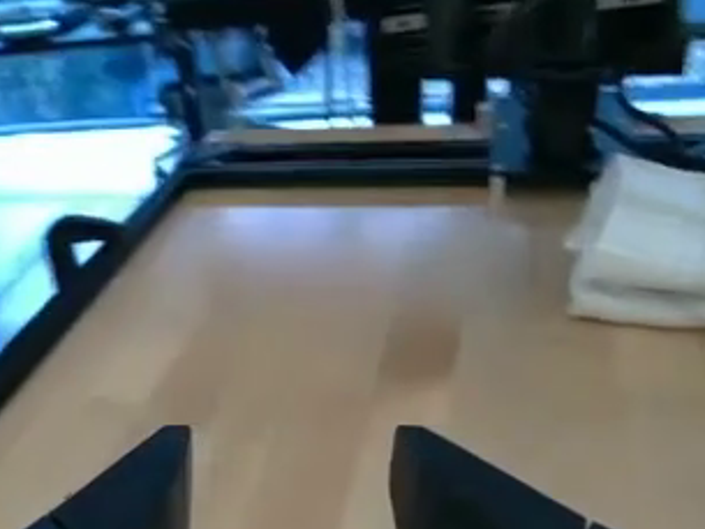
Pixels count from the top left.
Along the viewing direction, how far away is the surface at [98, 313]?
roughly 55.7 cm

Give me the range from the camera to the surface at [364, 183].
roughly 73.7 cm

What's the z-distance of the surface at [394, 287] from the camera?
roughly 56.8 cm

